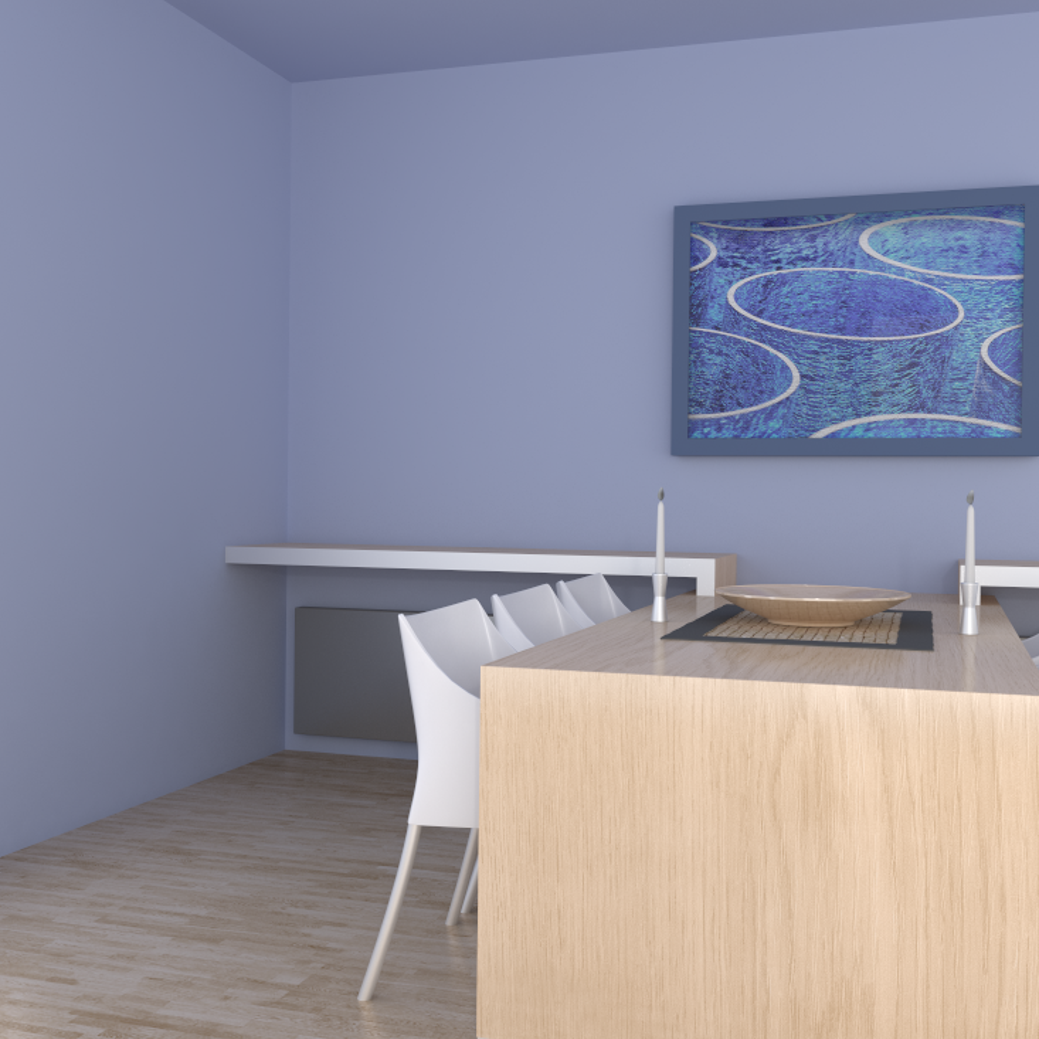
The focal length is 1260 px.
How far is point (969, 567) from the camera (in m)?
3.002
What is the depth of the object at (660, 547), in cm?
324.9
